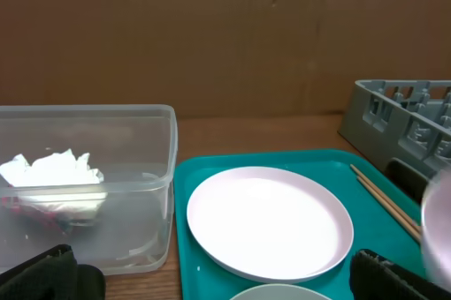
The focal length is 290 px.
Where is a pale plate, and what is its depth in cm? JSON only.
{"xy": [270, 221], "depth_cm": 34.2}
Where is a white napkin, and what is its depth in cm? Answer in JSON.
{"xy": [56, 170], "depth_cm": 32.6}
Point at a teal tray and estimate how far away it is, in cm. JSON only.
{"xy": [210, 285], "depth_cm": 27.0}
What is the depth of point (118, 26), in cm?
50.8
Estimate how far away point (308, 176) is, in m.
0.431
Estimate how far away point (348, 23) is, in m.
0.564
